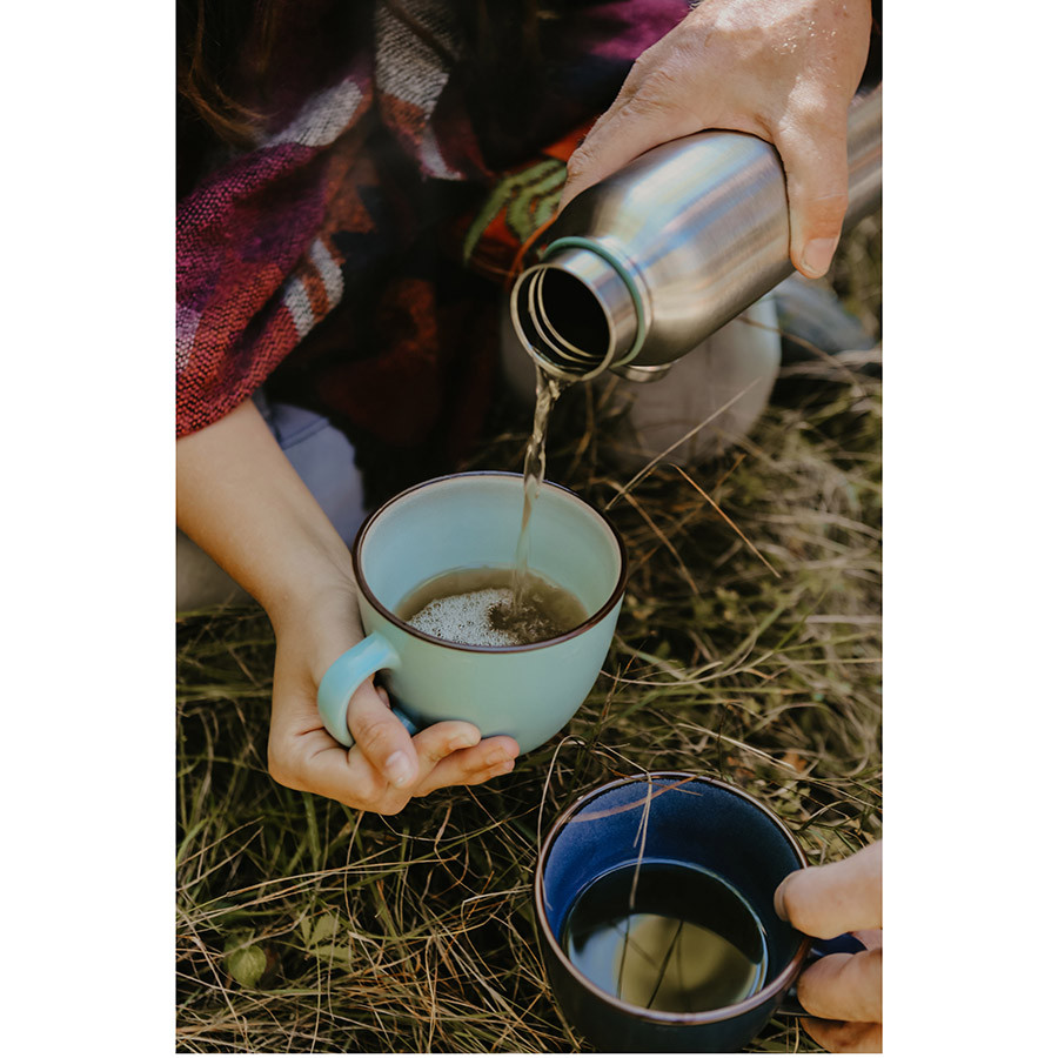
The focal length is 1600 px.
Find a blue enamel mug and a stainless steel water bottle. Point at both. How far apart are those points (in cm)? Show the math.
Blue enamel mug: pixel (459, 667), depth ≈ 52.3 cm
Stainless steel water bottle: pixel (673, 250), depth ≈ 52.9 cm
Offset across the image ≈ 15.4 cm
Depth offset = 52.9 - 52.3 = 0.6 cm
Straight-line distance = sqrt(offset across the image^2 + depth offset^2) = sqrt(15.4^2 + 0.6^2) = 15.4 cm
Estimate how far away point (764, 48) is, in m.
0.573
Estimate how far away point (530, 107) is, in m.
0.699
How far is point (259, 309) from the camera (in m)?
0.666
